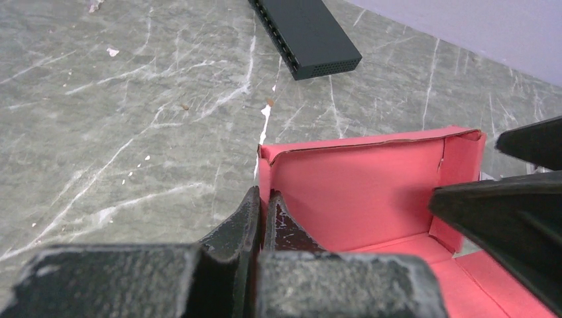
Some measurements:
Which is nearest the camera out of point (421, 305) and point (444, 125)?
point (421, 305)

Going by depth from the camera, is point (36, 237) the nearer one relative to point (57, 103)?
yes

Give me the range from the camera to point (511, 67). Give it in cm. Number only.
55.0

Distance of point (511, 67) relative to point (162, 193), in cm? Number only.
66.4

How far does point (508, 20) sit from point (57, 103), in cm? Number only.
66.3

Please tell me whether point (162, 193) or point (508, 20) is farther from the camera.
point (508, 20)

